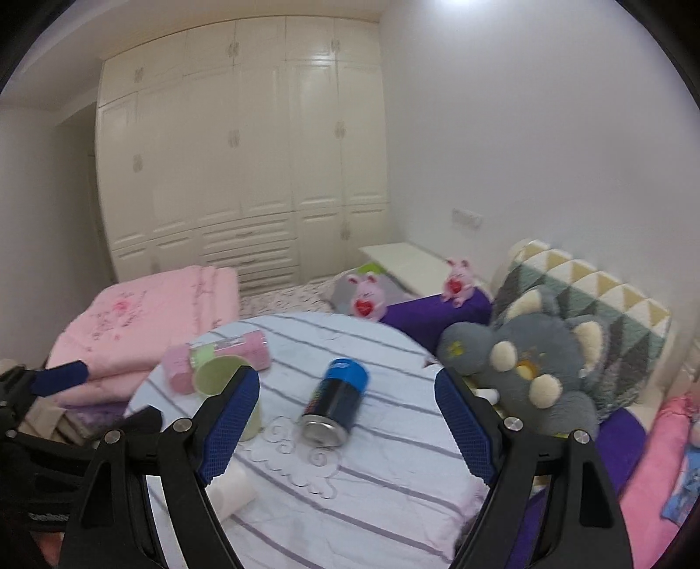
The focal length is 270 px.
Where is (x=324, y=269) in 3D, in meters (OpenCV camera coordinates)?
(-0.170, -0.253, 2.219)

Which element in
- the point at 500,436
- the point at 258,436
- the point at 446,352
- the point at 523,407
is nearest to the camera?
the point at 500,436

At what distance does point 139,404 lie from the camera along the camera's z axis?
34.5 centimetres

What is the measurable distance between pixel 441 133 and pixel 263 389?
5.244 feet

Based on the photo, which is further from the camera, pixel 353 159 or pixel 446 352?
pixel 353 159

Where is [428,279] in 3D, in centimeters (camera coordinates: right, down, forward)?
(43.7, -10.5, 136.0)

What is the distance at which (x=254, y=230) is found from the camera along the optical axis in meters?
1.912

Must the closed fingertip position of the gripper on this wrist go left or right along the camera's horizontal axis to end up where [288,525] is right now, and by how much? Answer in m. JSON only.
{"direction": "left", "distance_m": 0.060}

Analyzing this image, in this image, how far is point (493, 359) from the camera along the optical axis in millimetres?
712

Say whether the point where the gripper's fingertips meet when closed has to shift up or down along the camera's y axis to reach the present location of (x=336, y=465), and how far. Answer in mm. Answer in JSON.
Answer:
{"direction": "down", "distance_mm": 160}

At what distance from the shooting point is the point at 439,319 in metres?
0.856

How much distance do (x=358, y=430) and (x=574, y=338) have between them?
635 mm

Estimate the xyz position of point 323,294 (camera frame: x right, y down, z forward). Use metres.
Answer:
(-0.127, -0.031, 1.601)

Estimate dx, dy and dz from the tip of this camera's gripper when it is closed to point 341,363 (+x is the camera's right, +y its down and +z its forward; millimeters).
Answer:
(-6, 50, 233)

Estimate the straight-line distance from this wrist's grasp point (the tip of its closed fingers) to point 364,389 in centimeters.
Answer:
23.9

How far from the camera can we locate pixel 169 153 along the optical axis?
4.732 feet

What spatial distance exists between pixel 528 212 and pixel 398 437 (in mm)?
1092

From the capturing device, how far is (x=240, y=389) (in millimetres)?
94

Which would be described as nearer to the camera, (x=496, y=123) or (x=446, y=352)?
(x=446, y=352)

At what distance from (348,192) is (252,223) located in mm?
783

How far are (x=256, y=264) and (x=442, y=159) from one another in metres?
1.525

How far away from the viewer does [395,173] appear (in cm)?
192.1

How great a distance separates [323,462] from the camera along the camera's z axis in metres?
0.284

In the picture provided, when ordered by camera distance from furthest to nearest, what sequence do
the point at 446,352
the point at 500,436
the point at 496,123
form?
the point at 496,123 > the point at 446,352 > the point at 500,436

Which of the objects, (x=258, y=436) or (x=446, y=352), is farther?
(x=446, y=352)

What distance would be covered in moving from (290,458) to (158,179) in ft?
6.833

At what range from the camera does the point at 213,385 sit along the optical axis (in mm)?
313
